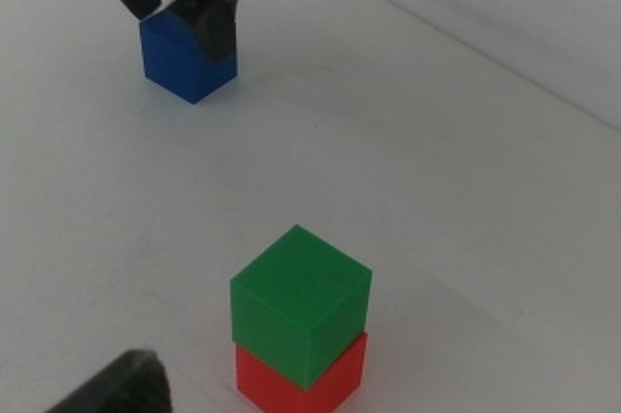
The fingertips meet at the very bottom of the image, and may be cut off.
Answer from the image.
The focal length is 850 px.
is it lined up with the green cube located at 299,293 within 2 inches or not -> Nope.
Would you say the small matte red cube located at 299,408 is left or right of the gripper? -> Left.
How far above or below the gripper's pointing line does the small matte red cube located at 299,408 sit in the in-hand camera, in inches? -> 8.0 inches down.
